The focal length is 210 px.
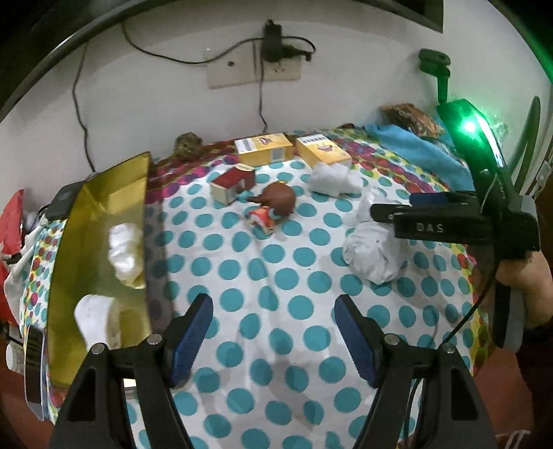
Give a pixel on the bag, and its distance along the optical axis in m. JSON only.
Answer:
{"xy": [373, 249], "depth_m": 0.173}

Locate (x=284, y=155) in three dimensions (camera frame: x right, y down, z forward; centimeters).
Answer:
(1.9, -13.2, 32.2)

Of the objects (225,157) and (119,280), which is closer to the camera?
(119,280)

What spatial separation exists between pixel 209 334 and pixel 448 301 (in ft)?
0.848

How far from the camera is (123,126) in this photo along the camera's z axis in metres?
0.297

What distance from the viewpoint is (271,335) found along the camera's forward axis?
17.2 centimetres

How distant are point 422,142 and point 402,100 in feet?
0.617

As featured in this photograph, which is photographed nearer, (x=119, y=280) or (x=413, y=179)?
(x=119, y=280)

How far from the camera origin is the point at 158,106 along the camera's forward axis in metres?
0.296

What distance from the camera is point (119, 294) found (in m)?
0.191

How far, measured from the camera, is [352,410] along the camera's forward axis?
0.410 feet

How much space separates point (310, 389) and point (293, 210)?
0.193m

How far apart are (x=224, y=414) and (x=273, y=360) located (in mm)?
67

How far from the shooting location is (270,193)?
9.12 inches

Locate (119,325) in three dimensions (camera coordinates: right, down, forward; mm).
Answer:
(-150, 86, 154)

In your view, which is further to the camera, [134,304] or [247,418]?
[134,304]

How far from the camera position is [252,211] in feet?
0.752

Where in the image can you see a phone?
(33, 366)

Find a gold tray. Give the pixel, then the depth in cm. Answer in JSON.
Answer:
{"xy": [104, 193], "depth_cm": 29.1}

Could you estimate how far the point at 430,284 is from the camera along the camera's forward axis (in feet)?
0.622
